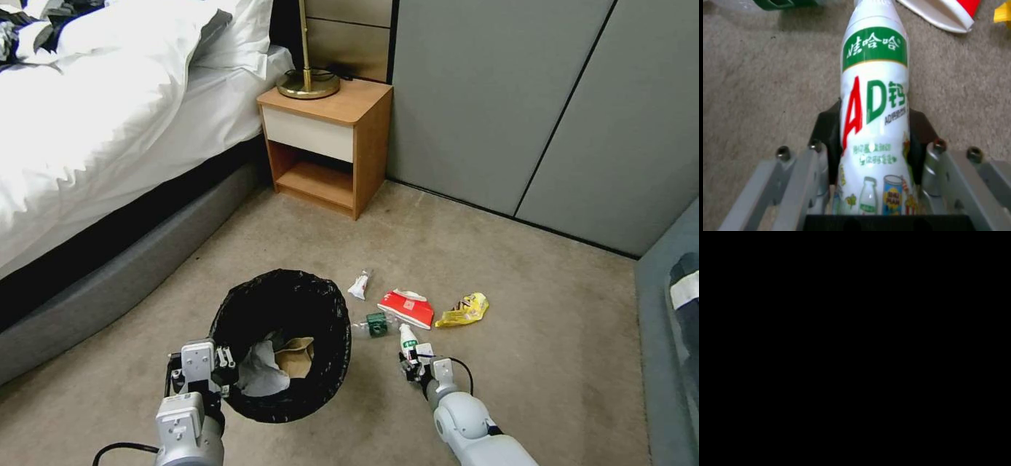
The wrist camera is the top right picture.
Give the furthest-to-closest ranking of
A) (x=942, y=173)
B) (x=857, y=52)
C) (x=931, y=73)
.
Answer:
(x=931, y=73), (x=857, y=52), (x=942, y=173)

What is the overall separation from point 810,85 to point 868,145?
9.6cm

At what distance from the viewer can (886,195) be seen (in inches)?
3.14

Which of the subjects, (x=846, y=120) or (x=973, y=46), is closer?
(x=846, y=120)

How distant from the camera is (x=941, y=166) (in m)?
0.08

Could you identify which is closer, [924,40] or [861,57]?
[861,57]

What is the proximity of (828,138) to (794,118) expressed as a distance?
76 mm

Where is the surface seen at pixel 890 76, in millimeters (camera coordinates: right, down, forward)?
(19, -17, 92)

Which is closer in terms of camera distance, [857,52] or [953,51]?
[857,52]

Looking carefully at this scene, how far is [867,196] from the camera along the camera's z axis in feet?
0.26

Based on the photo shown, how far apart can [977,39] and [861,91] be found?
14.6cm

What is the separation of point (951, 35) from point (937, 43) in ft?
0.06

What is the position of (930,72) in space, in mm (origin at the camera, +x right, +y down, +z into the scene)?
(71, -31, 149)

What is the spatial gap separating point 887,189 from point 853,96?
43mm

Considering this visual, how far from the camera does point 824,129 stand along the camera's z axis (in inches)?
3.73

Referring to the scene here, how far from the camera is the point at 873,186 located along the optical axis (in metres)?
0.08

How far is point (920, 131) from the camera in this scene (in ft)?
0.31

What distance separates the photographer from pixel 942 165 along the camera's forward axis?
7.6 cm

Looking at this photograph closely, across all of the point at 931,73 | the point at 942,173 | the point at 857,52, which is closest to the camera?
the point at 942,173

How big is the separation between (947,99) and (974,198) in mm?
103

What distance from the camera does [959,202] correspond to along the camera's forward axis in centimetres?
6.4

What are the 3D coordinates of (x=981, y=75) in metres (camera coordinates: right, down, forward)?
(0.118, -0.029, 0.147)

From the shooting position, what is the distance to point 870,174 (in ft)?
0.27
